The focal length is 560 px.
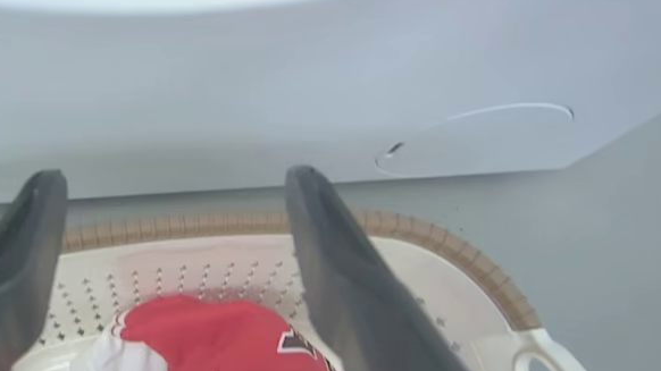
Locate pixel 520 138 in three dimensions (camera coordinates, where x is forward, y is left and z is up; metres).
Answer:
(0.380, -0.112, 0.029)

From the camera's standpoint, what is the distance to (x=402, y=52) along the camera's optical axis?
257mm

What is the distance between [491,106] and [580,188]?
211mm

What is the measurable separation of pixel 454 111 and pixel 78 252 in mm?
210

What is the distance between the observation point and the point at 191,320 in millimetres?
316

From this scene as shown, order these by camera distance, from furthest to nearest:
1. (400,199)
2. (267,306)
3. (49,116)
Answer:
1. (400,199)
2. (267,306)
3. (49,116)

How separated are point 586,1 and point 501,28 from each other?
0.104 feet

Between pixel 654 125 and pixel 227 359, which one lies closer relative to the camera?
pixel 227 359

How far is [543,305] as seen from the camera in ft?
1.48

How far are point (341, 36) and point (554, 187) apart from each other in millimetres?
315

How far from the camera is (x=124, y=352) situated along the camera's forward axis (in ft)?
1.12

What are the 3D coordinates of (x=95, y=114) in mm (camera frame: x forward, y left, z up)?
(256, 113, 34)

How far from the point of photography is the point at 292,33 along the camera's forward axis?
22.6 cm

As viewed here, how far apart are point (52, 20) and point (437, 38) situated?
0.518 ft

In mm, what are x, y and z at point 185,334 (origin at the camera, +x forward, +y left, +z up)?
(316, 82, -86)

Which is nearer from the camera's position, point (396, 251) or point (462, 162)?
point (396, 251)

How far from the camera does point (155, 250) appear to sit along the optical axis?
0.857 feet

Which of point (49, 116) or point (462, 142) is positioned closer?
point (49, 116)

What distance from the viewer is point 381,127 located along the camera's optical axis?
12.87 inches

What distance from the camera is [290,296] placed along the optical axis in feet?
1.09

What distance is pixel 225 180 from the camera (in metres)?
0.37

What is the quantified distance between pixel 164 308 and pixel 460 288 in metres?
0.16

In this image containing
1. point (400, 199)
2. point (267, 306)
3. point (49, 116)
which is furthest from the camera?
point (400, 199)
